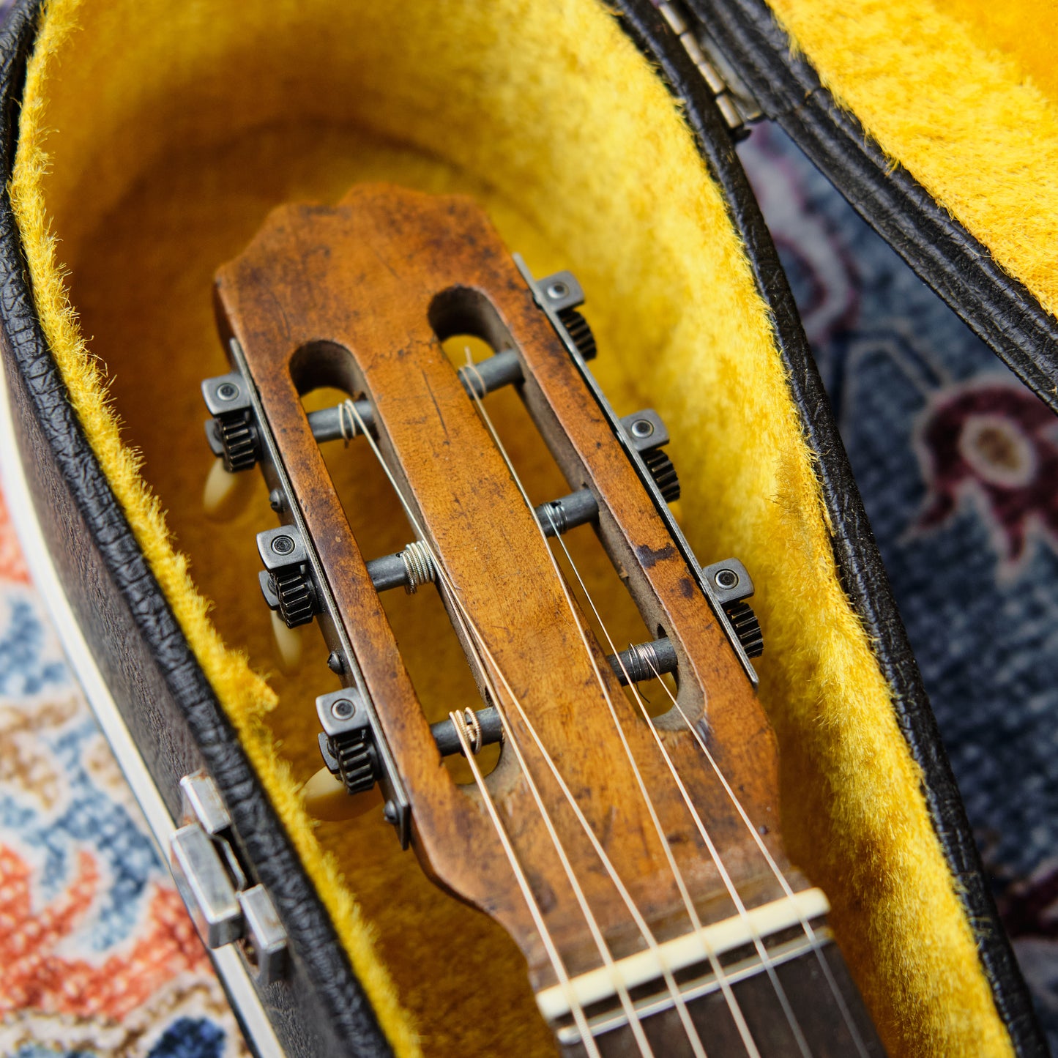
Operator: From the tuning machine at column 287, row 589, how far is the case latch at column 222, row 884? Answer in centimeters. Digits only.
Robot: 6.1
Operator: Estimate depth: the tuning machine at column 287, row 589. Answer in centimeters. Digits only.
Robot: 29.8
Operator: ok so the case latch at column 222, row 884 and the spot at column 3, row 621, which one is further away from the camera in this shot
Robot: spot at column 3, row 621
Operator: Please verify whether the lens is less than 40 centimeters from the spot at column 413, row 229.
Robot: yes
